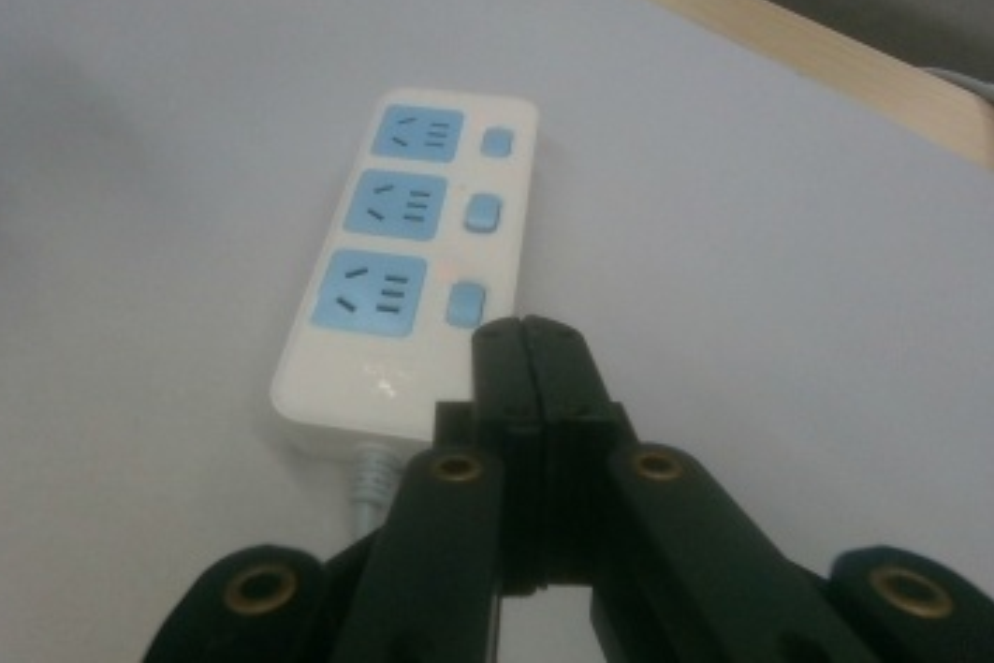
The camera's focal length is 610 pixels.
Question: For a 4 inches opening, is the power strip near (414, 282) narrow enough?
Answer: yes

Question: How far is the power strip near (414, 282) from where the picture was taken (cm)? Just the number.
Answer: 21.1

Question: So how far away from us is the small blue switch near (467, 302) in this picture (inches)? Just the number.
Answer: 8.1

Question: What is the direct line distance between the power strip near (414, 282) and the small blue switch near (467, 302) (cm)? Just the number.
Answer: 2.0

